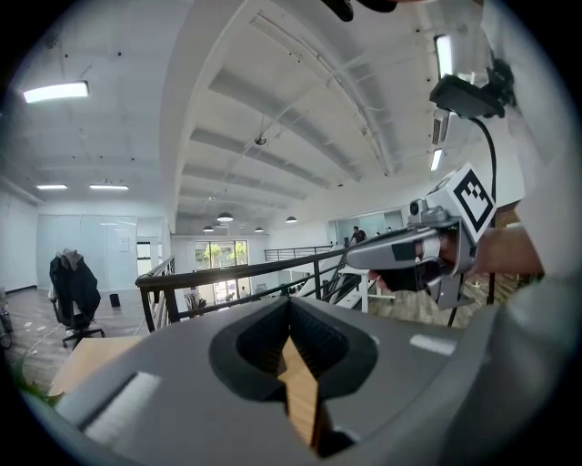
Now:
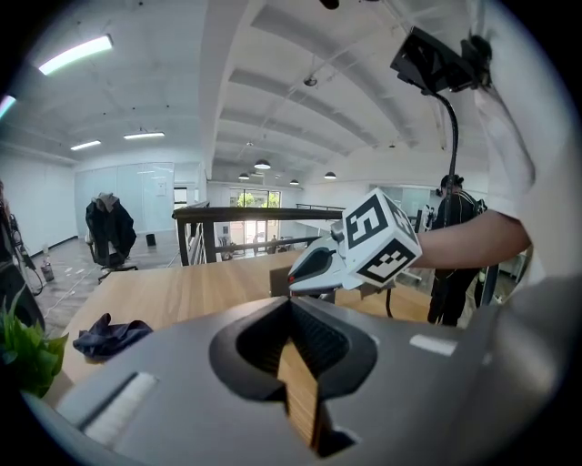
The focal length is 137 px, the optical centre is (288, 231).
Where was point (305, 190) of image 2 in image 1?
[270, 236]
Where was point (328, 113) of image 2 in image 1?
[281, 164]
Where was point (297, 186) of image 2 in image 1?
[262, 232]
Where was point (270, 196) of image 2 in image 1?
[237, 245]
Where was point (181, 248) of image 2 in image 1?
[146, 316]
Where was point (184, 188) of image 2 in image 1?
[147, 243]
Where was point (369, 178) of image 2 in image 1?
[328, 216]
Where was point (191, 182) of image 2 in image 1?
[154, 237]
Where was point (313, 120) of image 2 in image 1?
[269, 172]
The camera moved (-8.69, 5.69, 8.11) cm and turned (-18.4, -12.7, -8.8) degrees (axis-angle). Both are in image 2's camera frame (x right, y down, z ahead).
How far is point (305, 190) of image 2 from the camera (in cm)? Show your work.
Match in image 1: (270, 236)
Lens distortion: small
Corrected for the turn = (270, 236) rotated by (18.4, 12.7, 8.8) degrees = (303, 190)
Parallax in x = 303 - 305 = -2 px, too small to triangulate
Depth: about 667.5 cm
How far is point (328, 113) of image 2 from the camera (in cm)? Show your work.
Match in image 1: (281, 164)
Lens distortion: too large to triangulate
Depth: about 277.2 cm
